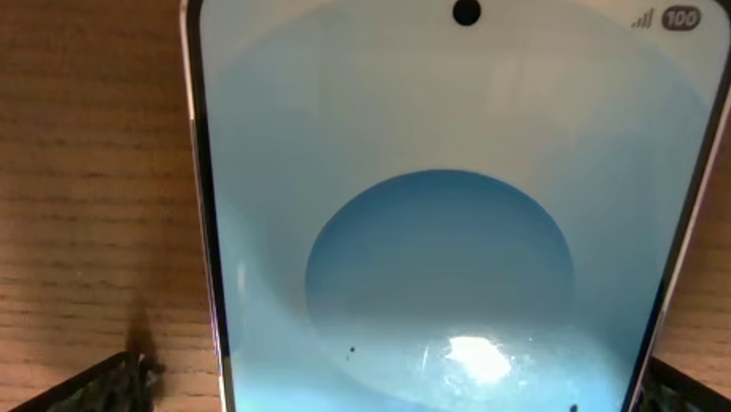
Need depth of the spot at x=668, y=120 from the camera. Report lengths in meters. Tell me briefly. Looks like 0.067 m.
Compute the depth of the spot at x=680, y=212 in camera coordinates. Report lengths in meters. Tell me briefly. Approximately 0.072 m.
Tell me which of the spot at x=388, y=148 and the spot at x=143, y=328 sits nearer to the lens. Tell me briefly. The spot at x=388, y=148 is closest.
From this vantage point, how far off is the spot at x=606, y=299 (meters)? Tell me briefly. Looks like 0.077 m.
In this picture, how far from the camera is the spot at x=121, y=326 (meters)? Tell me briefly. Close to 0.092 m.
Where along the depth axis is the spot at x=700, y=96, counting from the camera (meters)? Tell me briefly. About 0.066 m from the camera.
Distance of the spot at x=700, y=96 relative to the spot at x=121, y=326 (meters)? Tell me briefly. It's about 0.097 m.
